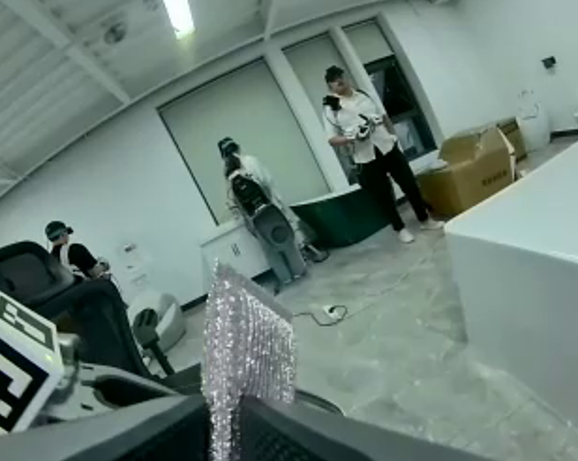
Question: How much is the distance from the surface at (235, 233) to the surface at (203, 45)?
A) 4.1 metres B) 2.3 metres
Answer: B

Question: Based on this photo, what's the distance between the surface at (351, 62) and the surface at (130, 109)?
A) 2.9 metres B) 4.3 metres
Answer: A

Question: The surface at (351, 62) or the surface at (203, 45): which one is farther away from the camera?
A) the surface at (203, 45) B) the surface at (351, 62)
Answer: B

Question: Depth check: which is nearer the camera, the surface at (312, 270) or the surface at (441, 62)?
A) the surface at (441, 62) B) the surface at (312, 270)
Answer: B

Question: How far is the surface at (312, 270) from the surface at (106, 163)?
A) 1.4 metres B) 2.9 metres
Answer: B

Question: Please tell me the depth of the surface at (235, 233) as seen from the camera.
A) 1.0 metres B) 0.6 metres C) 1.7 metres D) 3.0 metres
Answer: D

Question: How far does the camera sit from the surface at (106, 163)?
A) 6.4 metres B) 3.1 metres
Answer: B

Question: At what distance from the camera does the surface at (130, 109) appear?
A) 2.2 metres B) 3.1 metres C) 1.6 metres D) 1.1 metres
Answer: B

